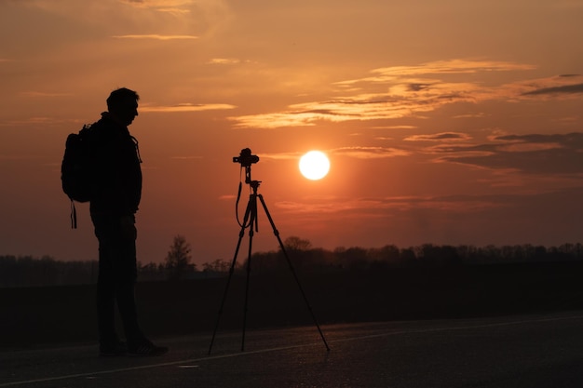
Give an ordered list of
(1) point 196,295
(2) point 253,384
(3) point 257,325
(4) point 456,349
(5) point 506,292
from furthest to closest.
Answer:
1. (1) point 196,295
2. (5) point 506,292
3. (3) point 257,325
4. (4) point 456,349
5. (2) point 253,384

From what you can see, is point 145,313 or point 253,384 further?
point 145,313

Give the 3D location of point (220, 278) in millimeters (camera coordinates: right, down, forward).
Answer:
(-5211, 6199, 79062)

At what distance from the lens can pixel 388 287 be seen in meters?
62.4

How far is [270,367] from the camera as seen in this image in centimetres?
871

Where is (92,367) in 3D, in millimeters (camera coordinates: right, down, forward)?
(-1706, 1486, 9273)

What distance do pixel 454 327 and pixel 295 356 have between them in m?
4.04

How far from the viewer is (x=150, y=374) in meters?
8.52

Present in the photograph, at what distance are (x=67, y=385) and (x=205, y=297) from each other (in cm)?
5747

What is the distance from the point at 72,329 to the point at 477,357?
42353mm

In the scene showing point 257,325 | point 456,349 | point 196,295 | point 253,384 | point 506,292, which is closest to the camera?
point 253,384

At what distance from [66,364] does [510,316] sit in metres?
8.37

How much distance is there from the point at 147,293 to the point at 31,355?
56.8 m

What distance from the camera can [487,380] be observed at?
7.89 meters

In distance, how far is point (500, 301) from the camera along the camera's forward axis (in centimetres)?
5119

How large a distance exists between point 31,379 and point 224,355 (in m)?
1.94

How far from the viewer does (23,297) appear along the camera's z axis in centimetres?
6881

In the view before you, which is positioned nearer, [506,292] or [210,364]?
[210,364]

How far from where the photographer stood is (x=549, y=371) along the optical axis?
8367 millimetres

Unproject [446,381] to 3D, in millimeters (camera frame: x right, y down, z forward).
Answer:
(1126, 1360, 7852)

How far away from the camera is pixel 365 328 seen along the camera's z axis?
14.0 metres

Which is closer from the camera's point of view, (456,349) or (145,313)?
(456,349)

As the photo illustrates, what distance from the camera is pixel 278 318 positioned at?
47875mm
